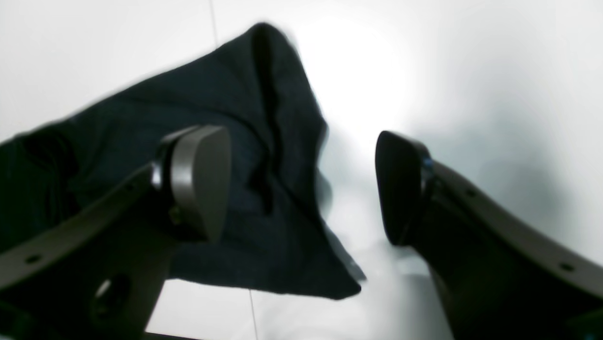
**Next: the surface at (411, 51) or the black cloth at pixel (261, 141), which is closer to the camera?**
surface at (411, 51)

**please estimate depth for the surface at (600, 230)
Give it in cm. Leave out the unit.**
16.0

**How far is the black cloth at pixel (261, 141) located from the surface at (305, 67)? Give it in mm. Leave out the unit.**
67

